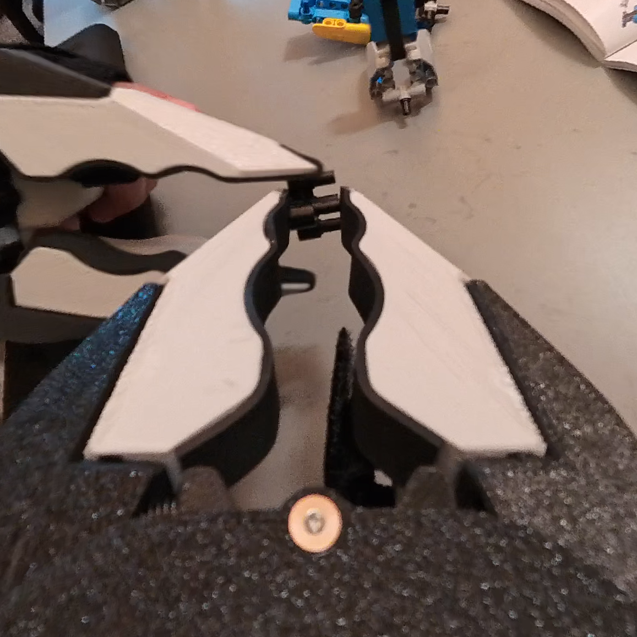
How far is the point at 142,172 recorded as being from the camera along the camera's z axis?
0.129 metres

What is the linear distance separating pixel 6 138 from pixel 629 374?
238 mm

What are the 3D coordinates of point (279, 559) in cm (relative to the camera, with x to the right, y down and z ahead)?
(-0.4, 2.5, 5.4)

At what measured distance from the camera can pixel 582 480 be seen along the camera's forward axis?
64mm

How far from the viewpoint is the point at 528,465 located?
0.217 ft

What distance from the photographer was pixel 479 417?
2.80 inches

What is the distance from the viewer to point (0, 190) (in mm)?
147

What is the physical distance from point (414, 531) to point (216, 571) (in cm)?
2.2

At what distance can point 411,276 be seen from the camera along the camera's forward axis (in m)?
0.096

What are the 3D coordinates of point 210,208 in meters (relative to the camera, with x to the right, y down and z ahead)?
(-0.068, -0.072, 0.270)

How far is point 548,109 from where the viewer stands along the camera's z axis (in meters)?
0.222

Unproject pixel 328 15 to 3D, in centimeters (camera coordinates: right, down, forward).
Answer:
(0.7, -20.3, 26.1)

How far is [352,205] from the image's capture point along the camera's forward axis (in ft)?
0.393

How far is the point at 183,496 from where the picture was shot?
0.206 ft
